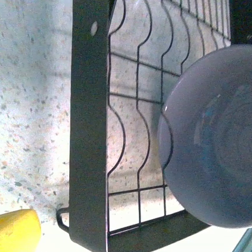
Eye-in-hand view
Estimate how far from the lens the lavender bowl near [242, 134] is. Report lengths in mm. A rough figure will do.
224 mm
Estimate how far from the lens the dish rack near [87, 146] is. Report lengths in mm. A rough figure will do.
150 mm
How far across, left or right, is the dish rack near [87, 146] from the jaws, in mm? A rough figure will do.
43 mm to the left
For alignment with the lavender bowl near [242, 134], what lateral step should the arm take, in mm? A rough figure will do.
89 mm to the right
